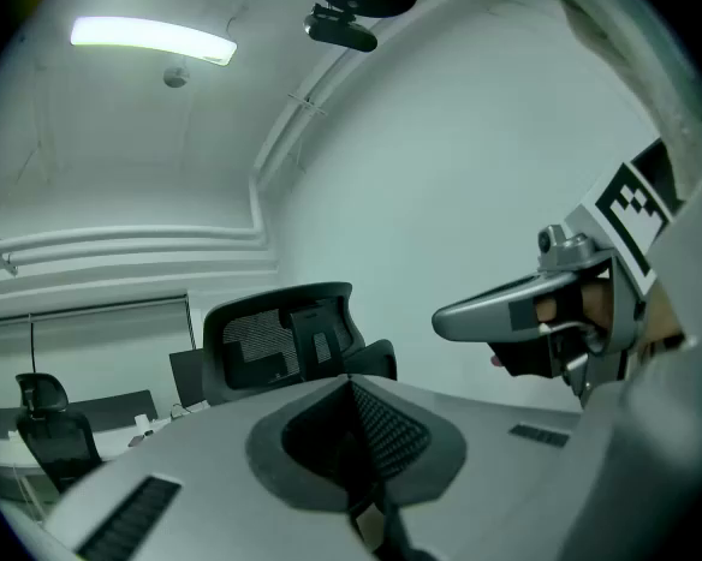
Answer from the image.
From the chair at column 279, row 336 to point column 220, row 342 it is 9.5 centimeters.
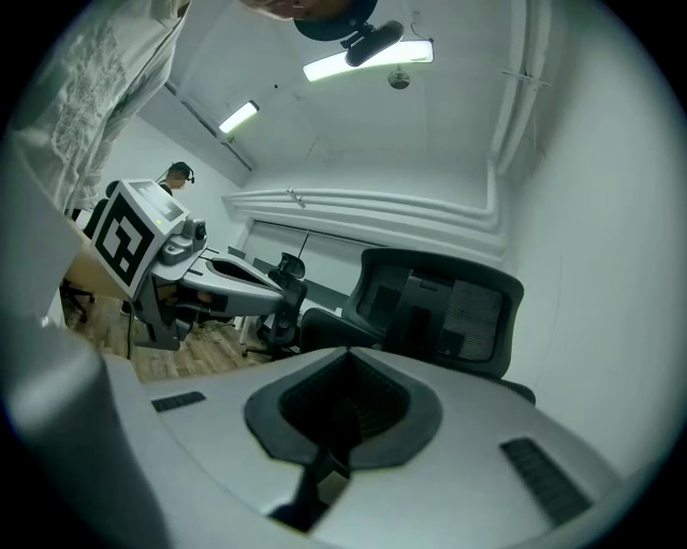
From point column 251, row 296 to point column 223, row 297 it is 2.9 centimeters.
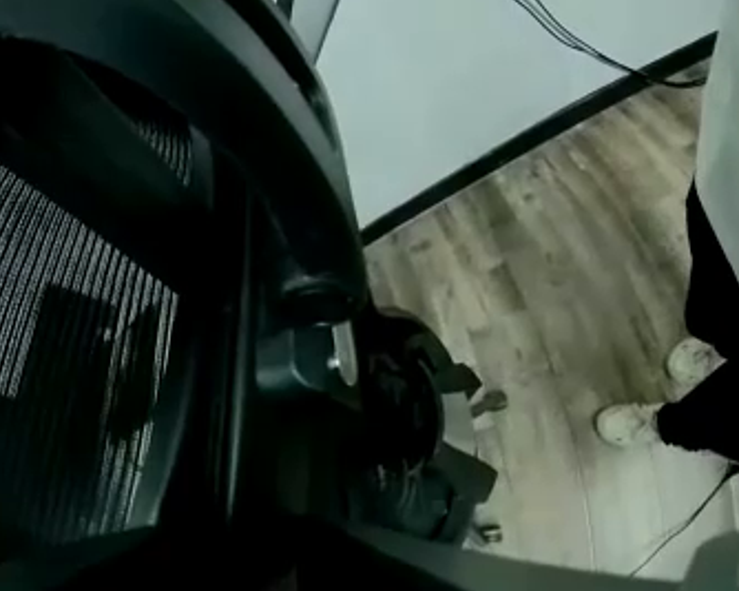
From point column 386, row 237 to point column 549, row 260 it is 57.7 centimeters.
